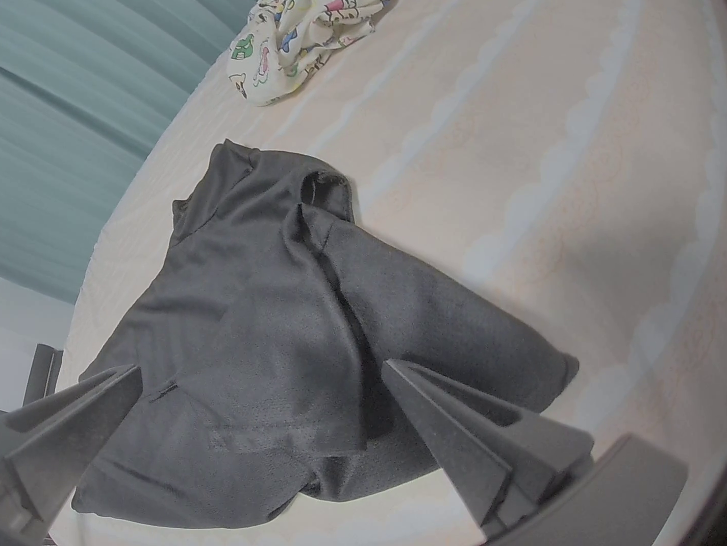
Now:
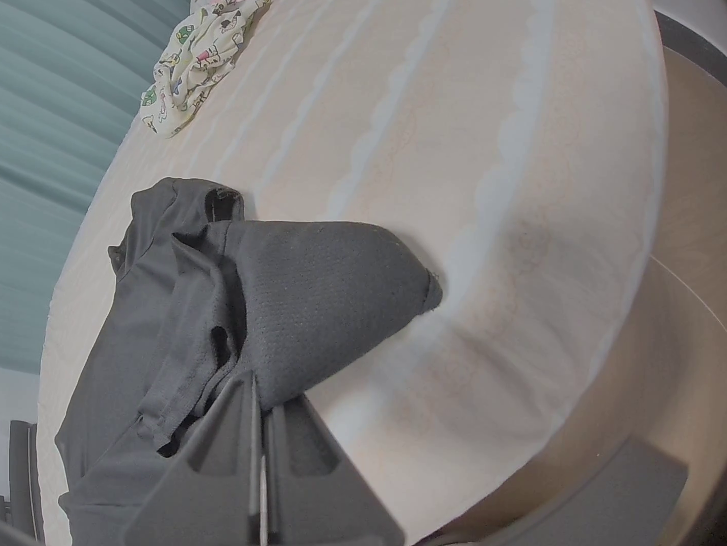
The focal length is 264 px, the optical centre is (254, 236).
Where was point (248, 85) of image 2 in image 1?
[411, 66]
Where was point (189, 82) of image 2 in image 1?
[306, 38]
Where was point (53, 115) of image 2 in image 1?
[123, 53]
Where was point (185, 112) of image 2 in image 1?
[293, 78]
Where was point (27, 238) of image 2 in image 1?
[82, 175]
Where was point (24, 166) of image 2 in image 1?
[87, 103]
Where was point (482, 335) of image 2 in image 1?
moved
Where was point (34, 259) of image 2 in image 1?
[87, 197]
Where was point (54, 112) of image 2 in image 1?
[124, 50]
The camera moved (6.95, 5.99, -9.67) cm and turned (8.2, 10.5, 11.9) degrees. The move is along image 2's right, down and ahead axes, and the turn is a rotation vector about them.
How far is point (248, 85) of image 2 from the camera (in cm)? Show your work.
Same point in image 1: (411, 66)
Lens distortion: too large to triangulate
Depth ≈ 29.9 cm
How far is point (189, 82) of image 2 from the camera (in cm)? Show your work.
Same point in image 1: (306, 38)
Lens distortion: too large to triangulate
Depth ≈ 37.1 cm
